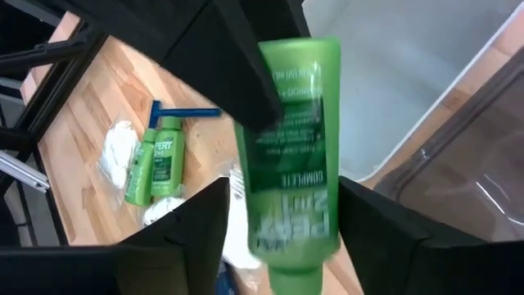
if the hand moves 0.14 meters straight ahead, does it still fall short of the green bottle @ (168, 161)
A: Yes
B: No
A
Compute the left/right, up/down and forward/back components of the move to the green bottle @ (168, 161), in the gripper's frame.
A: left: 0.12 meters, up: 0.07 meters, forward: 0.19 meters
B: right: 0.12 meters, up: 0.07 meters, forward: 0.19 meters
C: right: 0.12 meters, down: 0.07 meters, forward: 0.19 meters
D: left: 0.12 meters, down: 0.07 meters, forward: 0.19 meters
D
